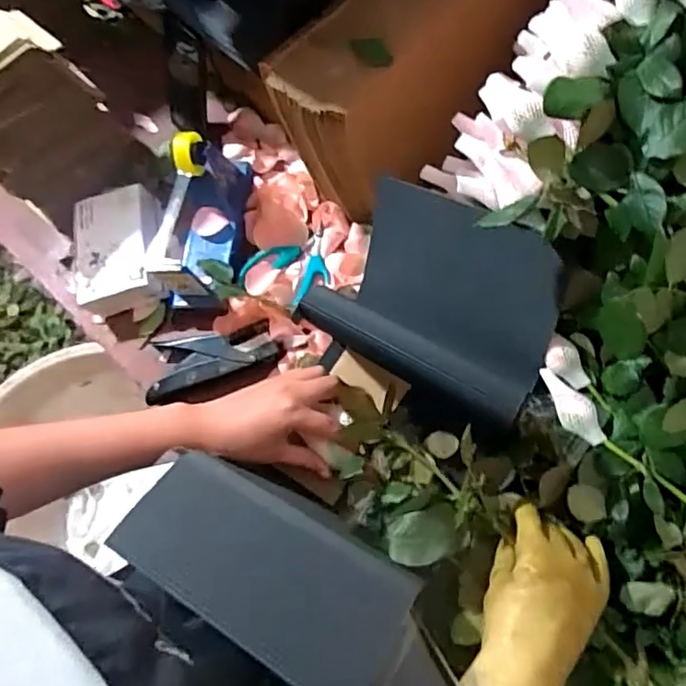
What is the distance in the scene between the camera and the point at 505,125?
0.480m

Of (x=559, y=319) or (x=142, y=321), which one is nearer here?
(x=559, y=319)

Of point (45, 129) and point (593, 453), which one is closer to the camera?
point (593, 453)

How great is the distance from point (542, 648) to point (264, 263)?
19.88 inches

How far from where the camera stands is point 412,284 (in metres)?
0.573

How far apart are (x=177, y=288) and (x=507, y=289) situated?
1.272ft

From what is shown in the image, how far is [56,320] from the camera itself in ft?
6.073

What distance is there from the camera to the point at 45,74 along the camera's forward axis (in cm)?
67.6

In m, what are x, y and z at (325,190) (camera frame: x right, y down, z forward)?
(-0.014, -0.197, 0.733)

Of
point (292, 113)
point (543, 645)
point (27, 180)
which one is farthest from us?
point (27, 180)

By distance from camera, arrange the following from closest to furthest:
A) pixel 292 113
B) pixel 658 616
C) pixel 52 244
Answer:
1. pixel 658 616
2. pixel 292 113
3. pixel 52 244

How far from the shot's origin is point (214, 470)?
1.645 feet

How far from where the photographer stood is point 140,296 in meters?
0.758

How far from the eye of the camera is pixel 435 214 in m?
0.547

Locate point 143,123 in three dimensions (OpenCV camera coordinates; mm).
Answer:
(-275, -320, 869)

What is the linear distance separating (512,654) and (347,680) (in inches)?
4.80

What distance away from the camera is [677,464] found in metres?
0.493

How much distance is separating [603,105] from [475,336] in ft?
0.810

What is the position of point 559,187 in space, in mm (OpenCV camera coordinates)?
(184, -132, 451)

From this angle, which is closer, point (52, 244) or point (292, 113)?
point (292, 113)

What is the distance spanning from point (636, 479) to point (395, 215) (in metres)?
0.338

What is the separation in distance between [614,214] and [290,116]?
1.151 feet

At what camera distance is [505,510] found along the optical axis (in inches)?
21.90
